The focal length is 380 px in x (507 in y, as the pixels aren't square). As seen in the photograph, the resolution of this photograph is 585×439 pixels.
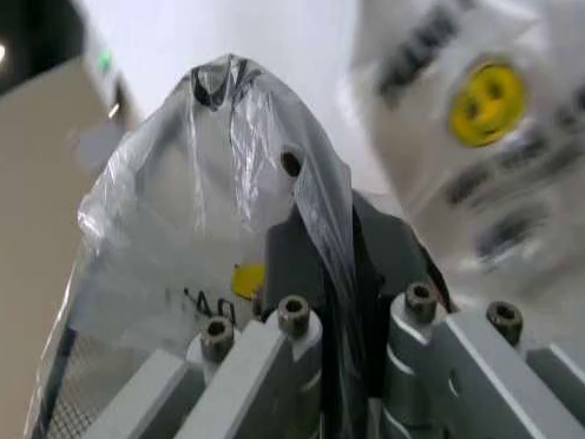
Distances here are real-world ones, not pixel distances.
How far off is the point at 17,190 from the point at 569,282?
2198mm

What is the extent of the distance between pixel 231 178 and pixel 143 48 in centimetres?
89.5

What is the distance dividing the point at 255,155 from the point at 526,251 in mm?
432

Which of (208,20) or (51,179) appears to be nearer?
(208,20)

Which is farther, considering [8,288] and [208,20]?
[8,288]

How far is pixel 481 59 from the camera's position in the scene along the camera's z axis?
40.0 centimetres

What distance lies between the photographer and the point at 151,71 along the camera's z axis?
93.2 centimetres

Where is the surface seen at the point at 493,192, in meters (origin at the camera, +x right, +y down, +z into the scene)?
(0.237, -0.024, 0.456)

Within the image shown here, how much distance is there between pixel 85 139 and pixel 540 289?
7.128 ft

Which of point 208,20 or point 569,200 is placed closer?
point 569,200

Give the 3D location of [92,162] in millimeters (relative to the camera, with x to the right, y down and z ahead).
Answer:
(-1083, -232, 2048)

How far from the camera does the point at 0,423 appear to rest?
5.061 ft

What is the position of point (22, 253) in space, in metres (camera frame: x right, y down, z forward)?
(-1.279, 0.120, 1.786)

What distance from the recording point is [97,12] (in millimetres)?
1031

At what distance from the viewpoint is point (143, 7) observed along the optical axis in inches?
33.70

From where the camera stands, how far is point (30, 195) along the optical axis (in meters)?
1.871

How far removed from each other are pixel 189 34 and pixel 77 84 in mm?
1788

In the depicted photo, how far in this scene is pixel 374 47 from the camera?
46.4 cm

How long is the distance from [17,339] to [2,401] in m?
0.197

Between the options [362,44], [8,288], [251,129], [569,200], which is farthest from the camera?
[8,288]

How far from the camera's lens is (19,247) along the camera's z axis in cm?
178.5

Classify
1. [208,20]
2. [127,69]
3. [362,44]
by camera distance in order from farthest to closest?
1. [127,69]
2. [208,20]
3. [362,44]

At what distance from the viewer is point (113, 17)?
0.968 metres
